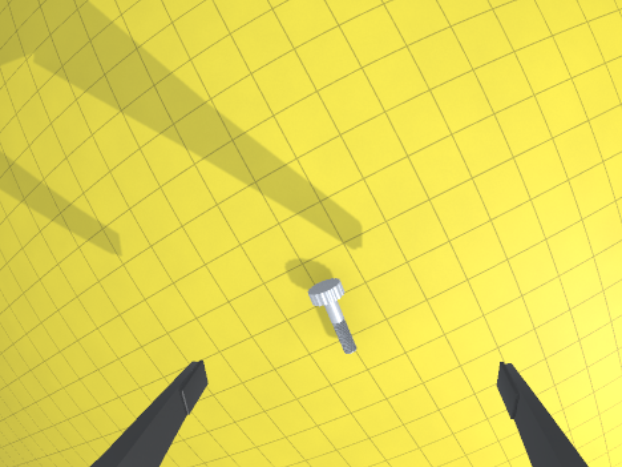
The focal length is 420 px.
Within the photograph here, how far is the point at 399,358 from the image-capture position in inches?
7.24

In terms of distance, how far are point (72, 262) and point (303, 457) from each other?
159 mm

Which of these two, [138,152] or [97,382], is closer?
[138,152]

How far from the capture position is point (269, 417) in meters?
0.202

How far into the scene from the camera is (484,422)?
18.9cm

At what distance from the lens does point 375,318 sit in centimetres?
18.0

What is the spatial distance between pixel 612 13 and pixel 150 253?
23.5 cm

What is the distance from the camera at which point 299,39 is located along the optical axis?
0.154 m

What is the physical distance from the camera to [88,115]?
0.173 metres

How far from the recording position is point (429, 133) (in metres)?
0.157

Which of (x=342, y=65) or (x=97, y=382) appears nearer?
(x=342, y=65)

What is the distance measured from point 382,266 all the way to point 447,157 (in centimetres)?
5.3

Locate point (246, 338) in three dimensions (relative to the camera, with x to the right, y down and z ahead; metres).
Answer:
(-0.031, 0.049, 0.191)

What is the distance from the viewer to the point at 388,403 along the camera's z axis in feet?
0.628

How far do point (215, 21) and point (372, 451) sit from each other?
0.720 feet

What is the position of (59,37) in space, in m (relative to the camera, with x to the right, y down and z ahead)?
(-0.126, -0.093, 0.165)
